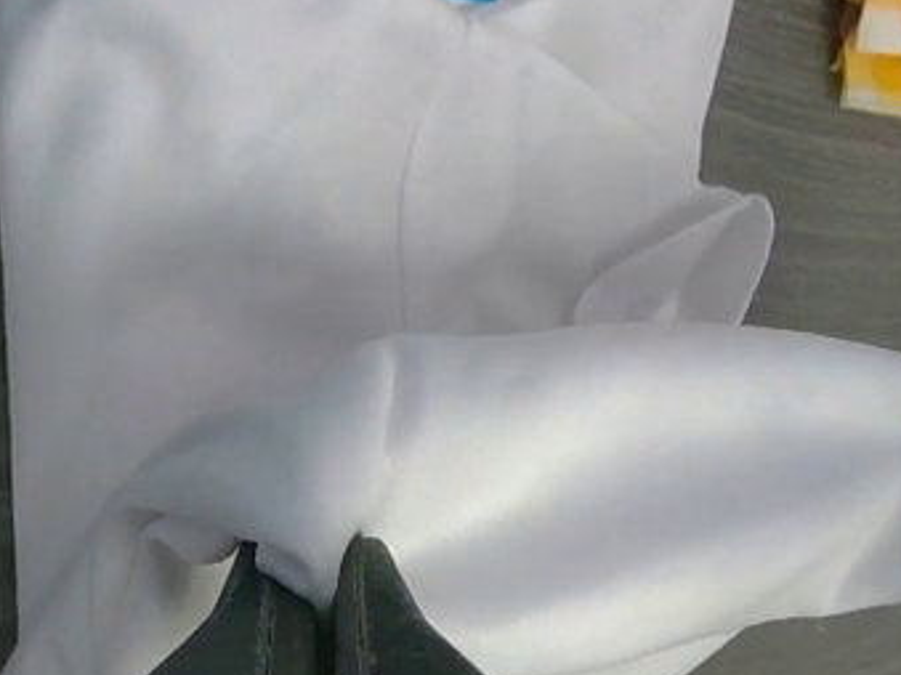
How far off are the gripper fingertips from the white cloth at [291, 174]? Approx. 90 mm.
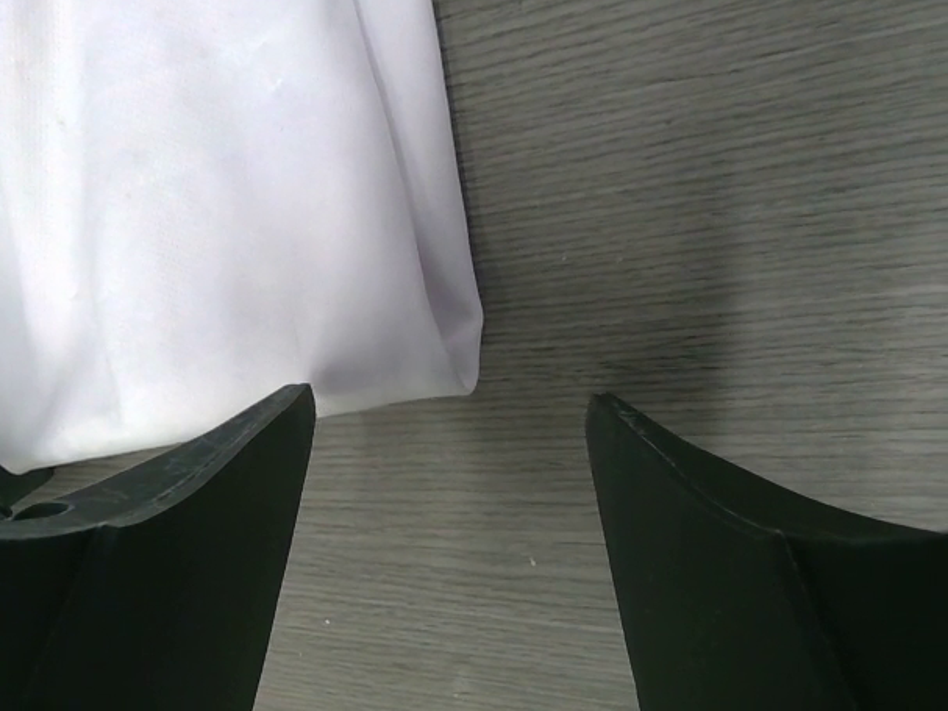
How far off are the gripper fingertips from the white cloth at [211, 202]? Approx. 84 mm.
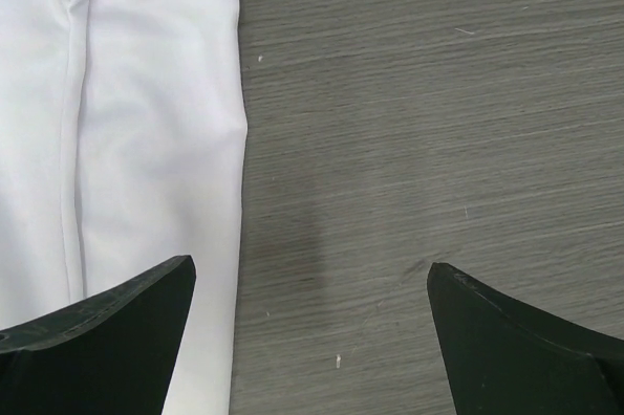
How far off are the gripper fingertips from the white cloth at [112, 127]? Approx. 167 mm.
